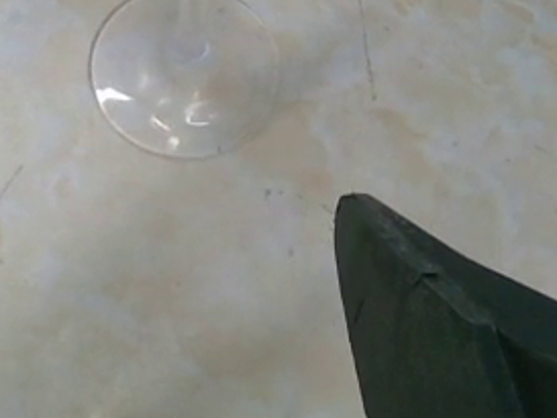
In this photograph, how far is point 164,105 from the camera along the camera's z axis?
0.274 meters

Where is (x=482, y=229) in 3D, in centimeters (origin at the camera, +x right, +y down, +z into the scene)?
(6.7, 0.6, 28.0)

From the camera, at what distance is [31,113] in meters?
0.265

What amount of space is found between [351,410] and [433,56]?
0.128 meters

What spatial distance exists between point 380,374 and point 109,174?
158 millimetres

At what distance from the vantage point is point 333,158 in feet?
0.914

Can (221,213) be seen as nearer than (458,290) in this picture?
No

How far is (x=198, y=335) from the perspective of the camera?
25.5 centimetres

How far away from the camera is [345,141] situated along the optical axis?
281mm

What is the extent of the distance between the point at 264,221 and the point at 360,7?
0.300ft

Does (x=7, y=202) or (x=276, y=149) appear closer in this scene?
(x=7, y=202)

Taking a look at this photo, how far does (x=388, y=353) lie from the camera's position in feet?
0.406

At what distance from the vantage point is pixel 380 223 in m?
0.129

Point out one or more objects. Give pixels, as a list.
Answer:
- beige marbled tabletop (498,262)

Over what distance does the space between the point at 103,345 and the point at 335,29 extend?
0.139 metres

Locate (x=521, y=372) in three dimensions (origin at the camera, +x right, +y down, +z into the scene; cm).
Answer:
(2.3, 1.5, 8.2)

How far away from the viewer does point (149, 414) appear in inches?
9.66

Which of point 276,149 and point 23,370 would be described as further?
point 276,149
